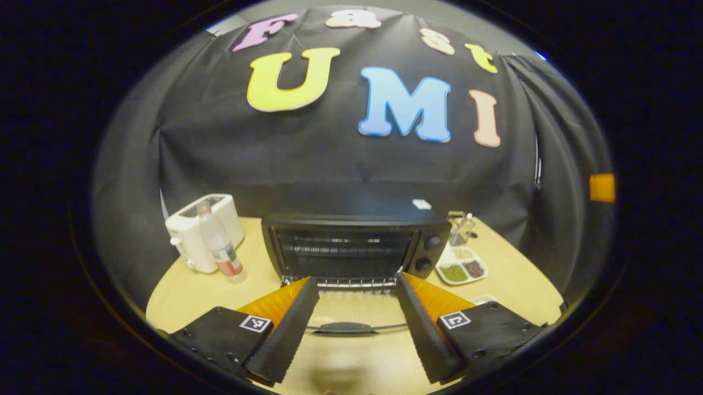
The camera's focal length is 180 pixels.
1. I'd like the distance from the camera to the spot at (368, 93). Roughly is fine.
49 cm.
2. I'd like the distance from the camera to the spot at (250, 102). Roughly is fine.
45 cm.
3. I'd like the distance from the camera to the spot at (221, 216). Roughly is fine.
39 cm.
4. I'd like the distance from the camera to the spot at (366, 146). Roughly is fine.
56 cm.
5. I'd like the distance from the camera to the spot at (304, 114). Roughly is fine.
50 cm.
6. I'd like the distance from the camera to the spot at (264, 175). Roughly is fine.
57 cm.
